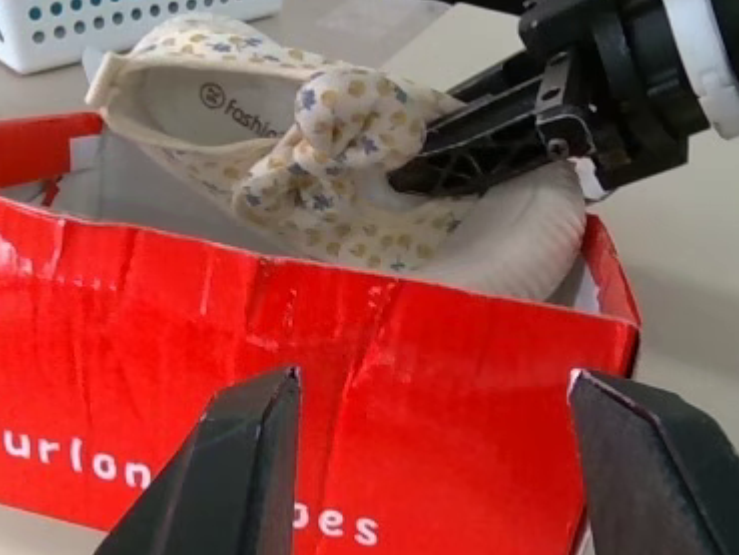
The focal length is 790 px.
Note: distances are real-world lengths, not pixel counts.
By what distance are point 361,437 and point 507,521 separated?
0.041 m

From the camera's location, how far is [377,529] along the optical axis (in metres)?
0.194

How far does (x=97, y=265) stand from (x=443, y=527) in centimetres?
10.4

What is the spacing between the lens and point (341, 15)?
64.2 cm

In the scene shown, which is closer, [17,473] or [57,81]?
[17,473]

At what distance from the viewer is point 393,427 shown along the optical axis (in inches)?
7.23

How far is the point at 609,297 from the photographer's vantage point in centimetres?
20.3

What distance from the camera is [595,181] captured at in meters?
0.260

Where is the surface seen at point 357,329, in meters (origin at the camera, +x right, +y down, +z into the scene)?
(-0.003, 0.012, 0.178)

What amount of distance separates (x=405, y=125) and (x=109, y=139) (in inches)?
3.98

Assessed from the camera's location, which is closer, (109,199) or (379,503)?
(379,503)

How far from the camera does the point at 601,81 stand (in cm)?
23.4

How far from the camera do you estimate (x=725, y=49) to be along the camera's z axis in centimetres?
21.5

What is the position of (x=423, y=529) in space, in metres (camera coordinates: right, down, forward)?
(0.013, 0.063, 0.191)

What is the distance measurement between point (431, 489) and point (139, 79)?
162 mm

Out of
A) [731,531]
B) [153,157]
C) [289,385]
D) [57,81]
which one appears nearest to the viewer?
[731,531]

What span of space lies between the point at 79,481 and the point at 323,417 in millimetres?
70

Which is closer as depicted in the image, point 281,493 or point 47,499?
point 281,493

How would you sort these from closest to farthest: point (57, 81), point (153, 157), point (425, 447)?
point (425, 447) < point (153, 157) < point (57, 81)

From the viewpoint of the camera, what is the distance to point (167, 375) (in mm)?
190

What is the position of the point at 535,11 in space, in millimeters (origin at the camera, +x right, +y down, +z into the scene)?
(49, -79, 242)

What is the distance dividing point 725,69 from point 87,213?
20.5cm

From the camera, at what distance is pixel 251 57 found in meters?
0.264
